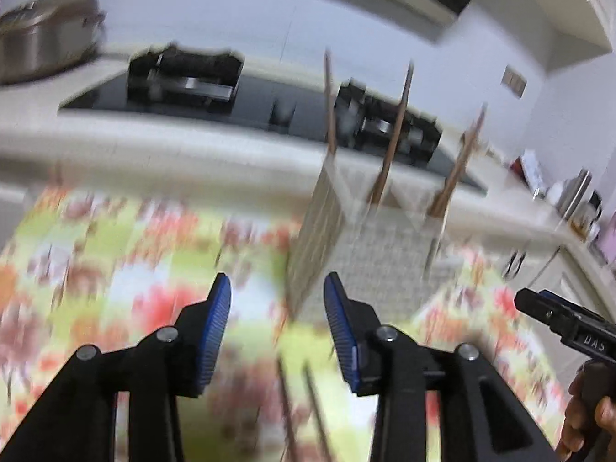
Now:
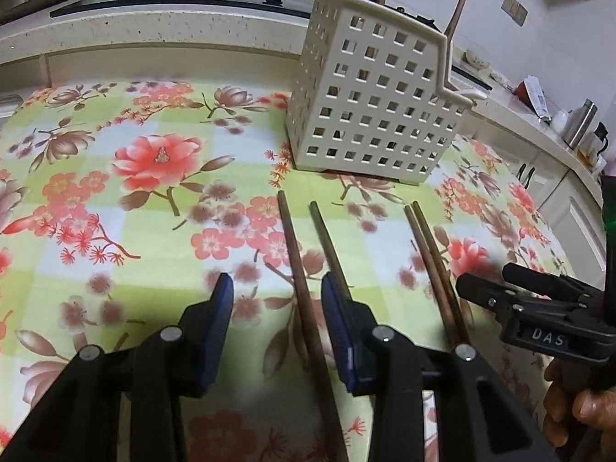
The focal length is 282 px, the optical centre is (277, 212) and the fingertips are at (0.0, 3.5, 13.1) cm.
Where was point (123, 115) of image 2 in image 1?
[136, 252]
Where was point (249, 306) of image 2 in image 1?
[252, 449]
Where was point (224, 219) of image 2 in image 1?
[233, 379]
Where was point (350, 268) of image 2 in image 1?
[333, 416]
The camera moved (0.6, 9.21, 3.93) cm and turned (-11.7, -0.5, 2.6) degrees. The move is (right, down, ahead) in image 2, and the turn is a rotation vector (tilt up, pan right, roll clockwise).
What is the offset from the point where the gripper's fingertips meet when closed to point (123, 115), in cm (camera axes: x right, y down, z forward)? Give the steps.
Match in image 1: (136, 252)
Lens distortion: too large to triangulate
Depth by eye ~ 24.9 cm
Right of the camera ~ -16.0 cm
Down from the camera ~ -10.0 cm
Offset = (right, down, depth) - fingertips = (-16.0, -10.0, 24.9) - (0.0, 3.5, 13.1) = (-16.0, -13.5, 11.8) cm
If I closed now, would that point be between the fingertips? no
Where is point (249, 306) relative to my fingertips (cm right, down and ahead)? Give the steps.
Match in image 1: (252, 449)
Lens distortion: too large to triangulate
Depth by eye ~ 15.0 cm
Right of the camera ~ -1.6 cm
Down from the camera ~ 5.3 cm
Offset = (right, down, depth) - fingertips = (-1.6, 5.3, 15.0) - (0.0, 3.5, 13.1) = (-1.6, 1.8, 1.9) cm
If I closed now, would that point be between the fingertips? no
